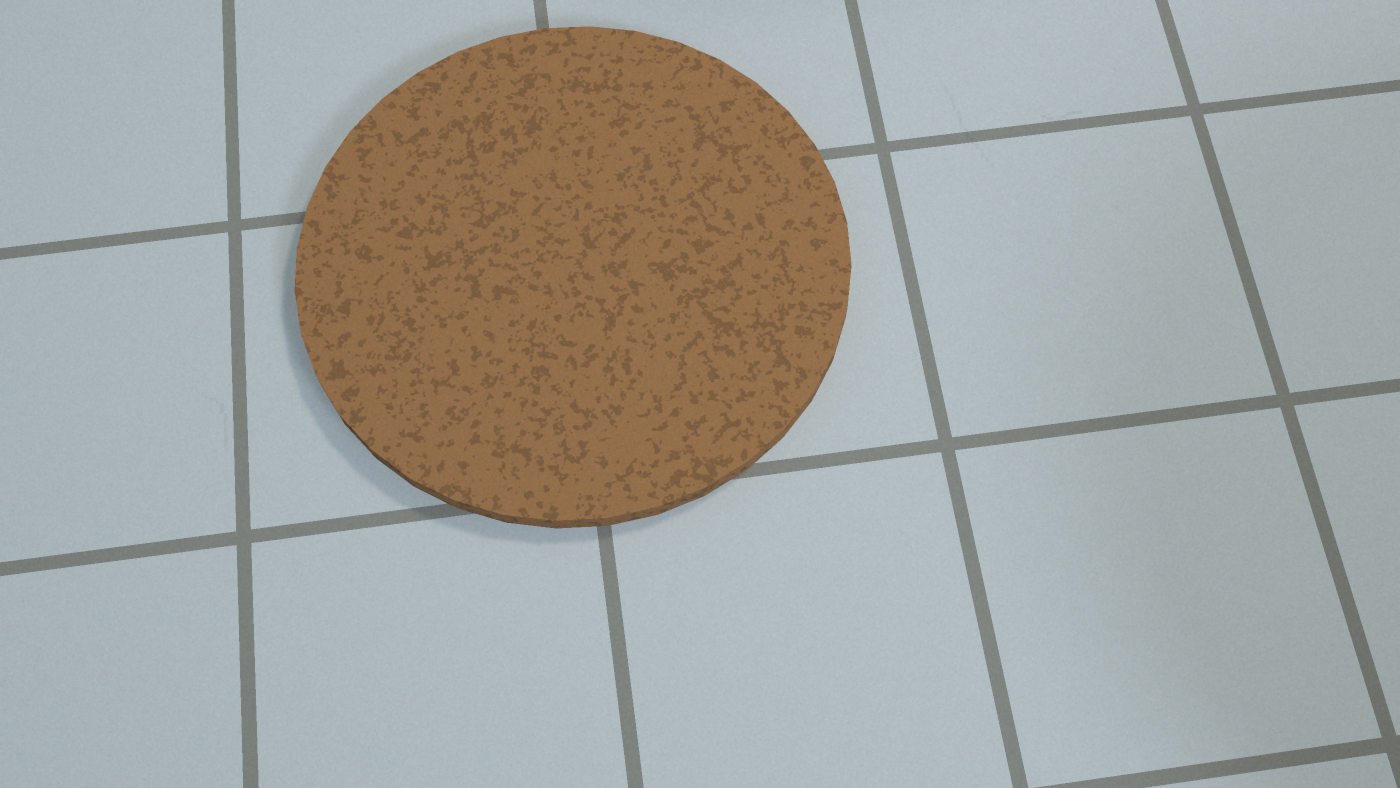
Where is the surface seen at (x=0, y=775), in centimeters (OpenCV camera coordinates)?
(-10.7, 5.8, 24.2)

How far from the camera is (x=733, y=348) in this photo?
0.27 m

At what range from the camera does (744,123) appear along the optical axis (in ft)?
0.93

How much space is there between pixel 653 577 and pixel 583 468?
0.02 metres

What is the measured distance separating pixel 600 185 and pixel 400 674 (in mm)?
91

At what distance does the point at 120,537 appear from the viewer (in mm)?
257

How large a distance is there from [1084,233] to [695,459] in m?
0.08

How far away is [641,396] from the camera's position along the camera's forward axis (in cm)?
26.2

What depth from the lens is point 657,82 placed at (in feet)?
0.94

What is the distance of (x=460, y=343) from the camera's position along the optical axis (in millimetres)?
266

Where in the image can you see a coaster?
(573, 276)

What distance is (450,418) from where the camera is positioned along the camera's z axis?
26.1 cm

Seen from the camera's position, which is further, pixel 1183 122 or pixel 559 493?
pixel 1183 122

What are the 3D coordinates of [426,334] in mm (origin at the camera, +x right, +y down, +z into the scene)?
(-46, -10, 267)

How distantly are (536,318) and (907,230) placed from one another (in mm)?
67

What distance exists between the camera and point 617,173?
279mm

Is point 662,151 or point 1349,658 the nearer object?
point 1349,658

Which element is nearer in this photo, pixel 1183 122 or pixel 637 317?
pixel 637 317
